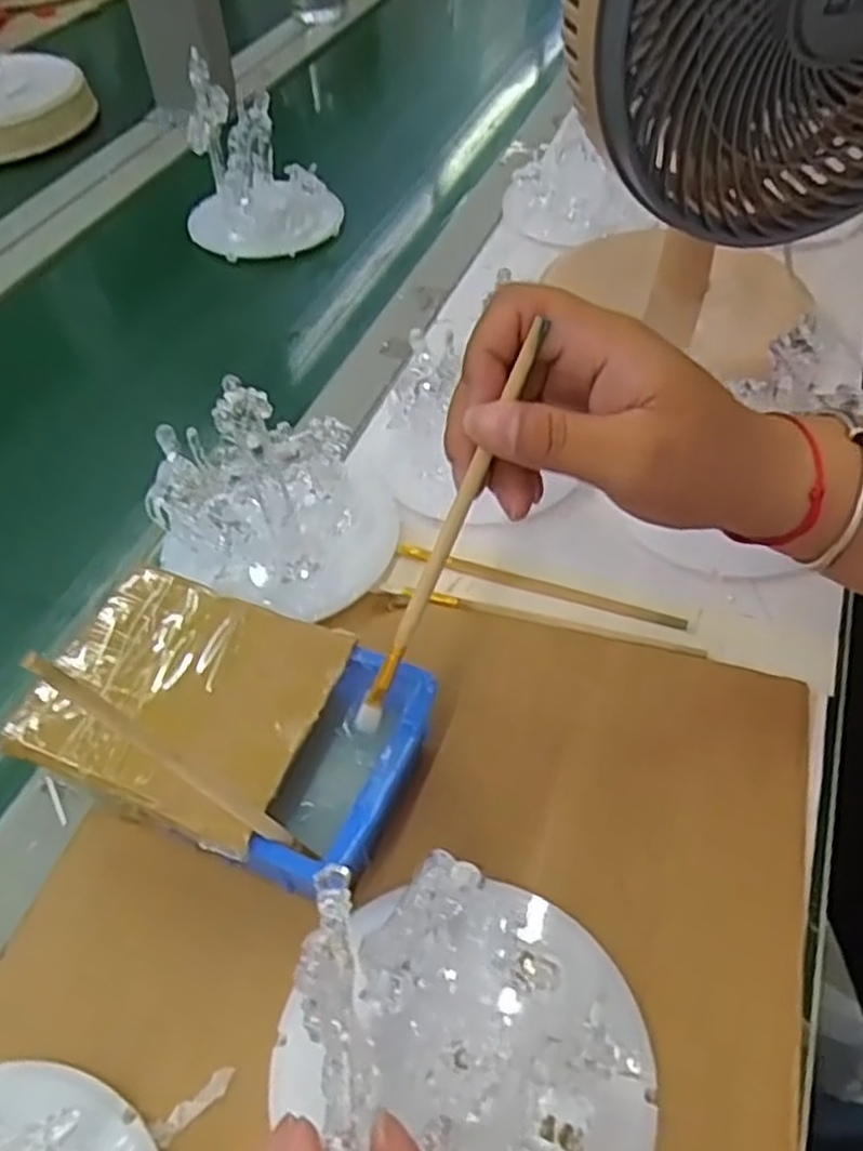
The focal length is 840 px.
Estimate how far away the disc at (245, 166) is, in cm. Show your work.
Edge pixels: (197, 50), (197, 246)
True size across the line of sight ≈ 16.3 cm
Apparent size = 246 − 50 = 196 px
Distance from the camera = focal length × true size / apparent size = 840 × 16.3 / 196 = 69.9 cm
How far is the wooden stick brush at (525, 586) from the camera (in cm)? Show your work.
Edge pixels: (396, 547), (688, 628)
True size across the line of sight ≈ 16.1 cm
Apparent size = √((688 − 396)² + (628 − 547)²) = 303 px
Distance from the camera = focal length × true size / apparent size = 840 × 16.1 / 303 = 44.6 cm
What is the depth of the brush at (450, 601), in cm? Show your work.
Edge pixels: (386, 603), (703, 649)
True size across the line of sight ≈ 16.4 cm
Apparent size = √((703 − 386)² + (649 − 603)²) = 320 px
Distance from the camera = focal length × true size / apparent size = 840 × 16.4 / 320 = 43.0 cm
